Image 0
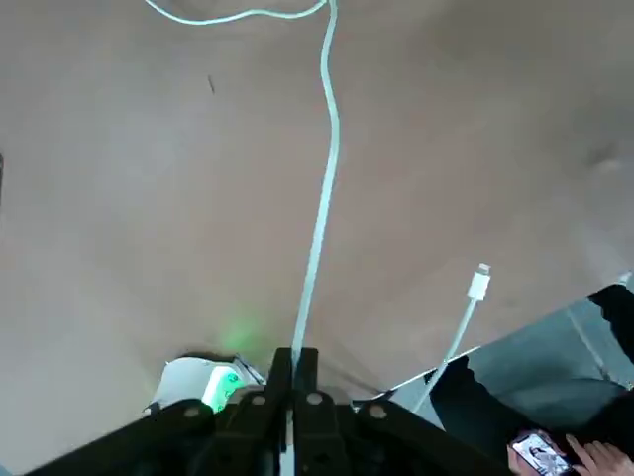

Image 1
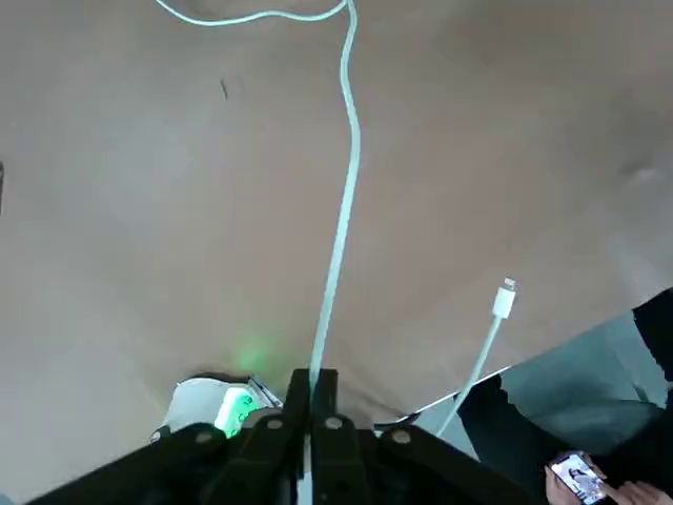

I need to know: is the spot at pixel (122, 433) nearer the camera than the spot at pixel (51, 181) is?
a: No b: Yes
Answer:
a
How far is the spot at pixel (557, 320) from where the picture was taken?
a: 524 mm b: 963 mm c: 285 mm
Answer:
a
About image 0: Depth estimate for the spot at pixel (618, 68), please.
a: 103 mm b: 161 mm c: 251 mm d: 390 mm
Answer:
d
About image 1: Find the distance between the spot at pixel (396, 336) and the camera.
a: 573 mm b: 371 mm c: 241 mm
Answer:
a
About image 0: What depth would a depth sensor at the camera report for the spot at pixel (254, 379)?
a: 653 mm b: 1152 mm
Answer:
a
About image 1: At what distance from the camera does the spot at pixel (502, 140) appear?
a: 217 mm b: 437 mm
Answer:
b
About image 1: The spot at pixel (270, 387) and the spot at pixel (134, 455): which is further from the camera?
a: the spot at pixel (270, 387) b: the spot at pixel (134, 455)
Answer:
a
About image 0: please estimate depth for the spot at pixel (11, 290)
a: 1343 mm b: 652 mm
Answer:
b
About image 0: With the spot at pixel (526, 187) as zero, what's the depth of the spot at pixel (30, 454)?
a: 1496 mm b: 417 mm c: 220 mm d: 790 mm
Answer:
b
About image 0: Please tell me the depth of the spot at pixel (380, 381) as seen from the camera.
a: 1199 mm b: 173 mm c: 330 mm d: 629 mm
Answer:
d
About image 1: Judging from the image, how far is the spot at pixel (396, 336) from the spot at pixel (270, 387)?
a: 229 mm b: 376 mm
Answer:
a
